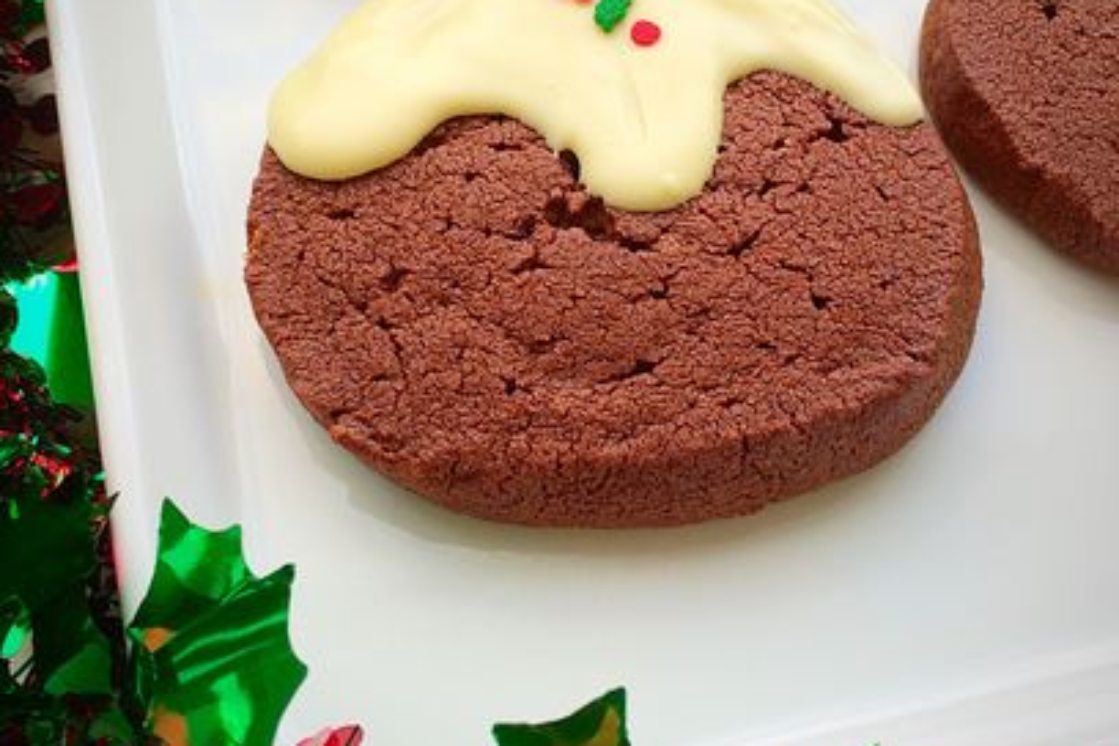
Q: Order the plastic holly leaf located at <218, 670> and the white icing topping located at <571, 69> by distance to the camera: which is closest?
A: The plastic holly leaf
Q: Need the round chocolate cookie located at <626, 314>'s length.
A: 6.6 cm
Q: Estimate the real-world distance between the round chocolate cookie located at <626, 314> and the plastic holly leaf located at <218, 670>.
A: 6.0 cm
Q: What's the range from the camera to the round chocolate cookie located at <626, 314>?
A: 26.2 cm
